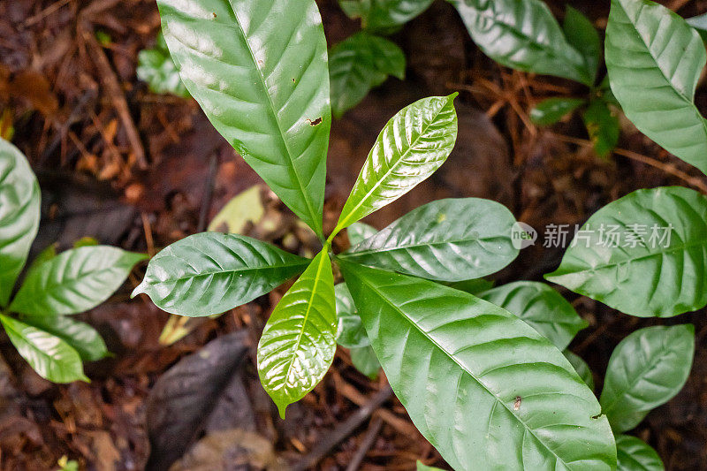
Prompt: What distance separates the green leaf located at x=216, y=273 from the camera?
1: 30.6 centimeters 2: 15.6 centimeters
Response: 1

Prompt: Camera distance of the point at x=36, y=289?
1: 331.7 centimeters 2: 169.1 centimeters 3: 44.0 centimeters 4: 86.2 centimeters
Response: 3

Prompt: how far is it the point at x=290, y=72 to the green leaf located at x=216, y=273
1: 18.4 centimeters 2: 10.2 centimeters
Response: 2

